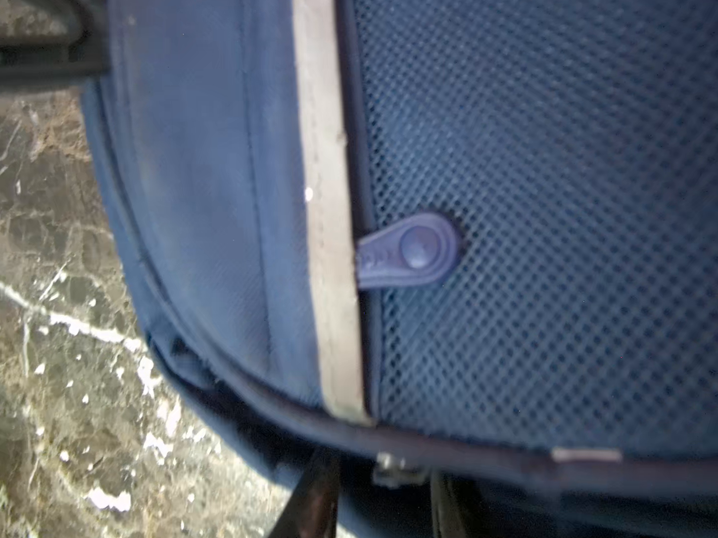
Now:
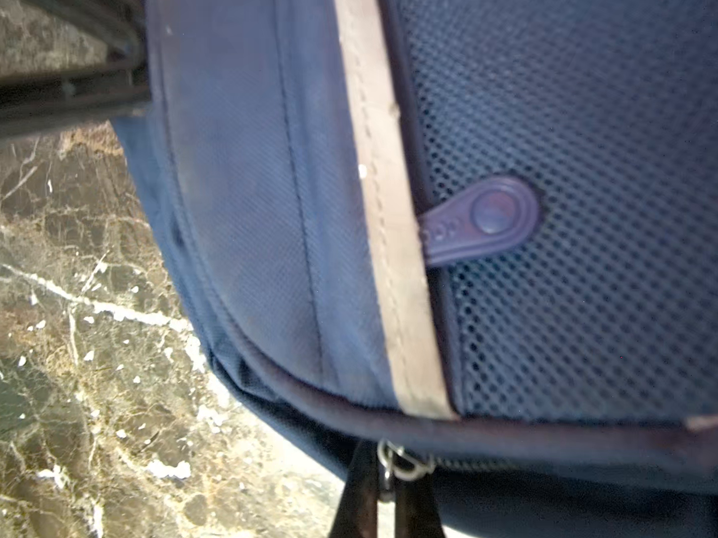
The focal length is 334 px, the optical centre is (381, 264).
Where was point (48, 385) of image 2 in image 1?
out of view
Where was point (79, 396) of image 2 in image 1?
[26, 412]
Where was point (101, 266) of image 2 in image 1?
[61, 275]
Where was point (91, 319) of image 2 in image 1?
[45, 330]
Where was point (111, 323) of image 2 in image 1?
[65, 336]
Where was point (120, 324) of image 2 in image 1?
[74, 338]
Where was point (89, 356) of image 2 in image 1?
[40, 369]
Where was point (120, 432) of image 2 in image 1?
[64, 454]
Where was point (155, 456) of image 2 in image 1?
[96, 483]
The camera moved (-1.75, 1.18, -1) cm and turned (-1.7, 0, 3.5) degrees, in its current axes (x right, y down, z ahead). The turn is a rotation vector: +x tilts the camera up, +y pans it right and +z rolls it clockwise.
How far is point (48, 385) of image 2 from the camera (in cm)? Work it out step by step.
Same point in image 1: out of view, so can't triangulate
Depth ≈ 23.5 cm
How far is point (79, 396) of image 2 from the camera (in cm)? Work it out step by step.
Same point in image 1: (26, 412)
Lens distortion: small, but non-square pixels can throw off triangulation
Depth ≈ 22.6 cm
